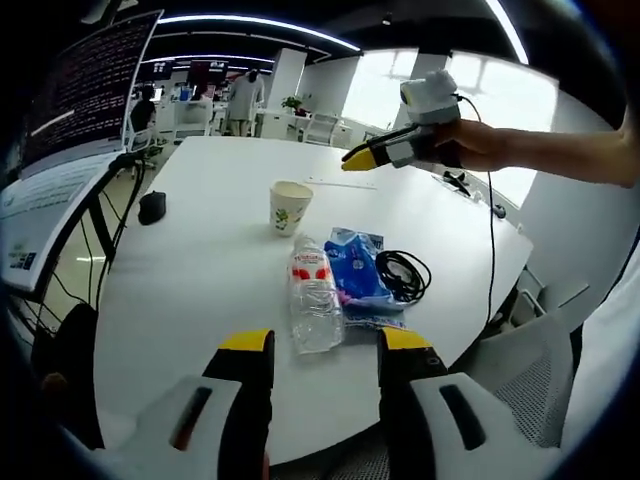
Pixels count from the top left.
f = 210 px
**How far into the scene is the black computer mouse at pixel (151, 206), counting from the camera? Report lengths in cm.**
around 28.6 centimetres

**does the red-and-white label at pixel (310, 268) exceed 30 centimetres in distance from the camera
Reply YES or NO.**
NO

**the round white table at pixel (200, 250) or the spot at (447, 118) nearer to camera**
the spot at (447, 118)

